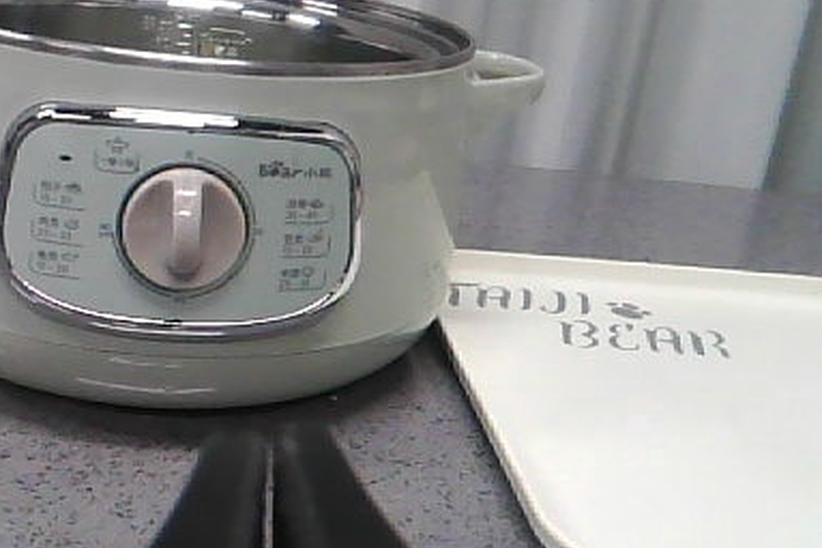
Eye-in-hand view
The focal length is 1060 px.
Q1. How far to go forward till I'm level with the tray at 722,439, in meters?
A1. about 0.238 m

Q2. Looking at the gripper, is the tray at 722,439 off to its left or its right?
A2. right

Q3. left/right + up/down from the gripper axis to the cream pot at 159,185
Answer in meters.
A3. left 0.027 m, down 0.032 m

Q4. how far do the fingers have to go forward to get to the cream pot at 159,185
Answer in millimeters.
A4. about 200 mm

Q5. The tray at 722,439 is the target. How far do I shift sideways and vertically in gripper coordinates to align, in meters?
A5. right 0.174 m, down 0.145 m

